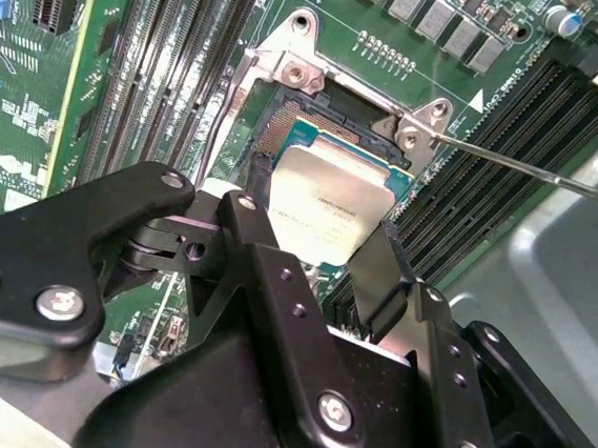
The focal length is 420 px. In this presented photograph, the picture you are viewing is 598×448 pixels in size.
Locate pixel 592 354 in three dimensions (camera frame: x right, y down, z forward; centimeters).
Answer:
(9.5, 4.3, 13.6)

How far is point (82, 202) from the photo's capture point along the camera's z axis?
0.082 m

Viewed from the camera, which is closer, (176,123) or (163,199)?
(163,199)

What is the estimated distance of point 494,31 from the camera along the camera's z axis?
0.132 meters

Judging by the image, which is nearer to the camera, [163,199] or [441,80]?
[163,199]

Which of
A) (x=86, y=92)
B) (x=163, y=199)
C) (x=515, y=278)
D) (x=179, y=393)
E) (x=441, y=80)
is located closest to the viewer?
(x=179, y=393)

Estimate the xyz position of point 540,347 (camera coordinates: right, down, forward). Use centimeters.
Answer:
(8.7, 4.4, 15.0)

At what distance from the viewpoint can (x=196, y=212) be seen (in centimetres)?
10.9

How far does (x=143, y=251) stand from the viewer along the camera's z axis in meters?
0.101

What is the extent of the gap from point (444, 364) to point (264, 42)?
10.6 cm

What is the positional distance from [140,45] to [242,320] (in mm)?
97

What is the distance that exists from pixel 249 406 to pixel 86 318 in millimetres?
28

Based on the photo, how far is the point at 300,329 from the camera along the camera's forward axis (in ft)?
0.243

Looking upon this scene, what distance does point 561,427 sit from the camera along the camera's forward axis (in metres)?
0.093

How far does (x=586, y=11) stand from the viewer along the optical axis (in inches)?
5.10

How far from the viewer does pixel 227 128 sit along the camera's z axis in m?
0.149

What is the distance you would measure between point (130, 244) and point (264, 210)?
35 mm

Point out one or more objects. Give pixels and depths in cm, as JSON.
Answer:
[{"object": "cpu", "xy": [330, 204], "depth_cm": 15.0}]
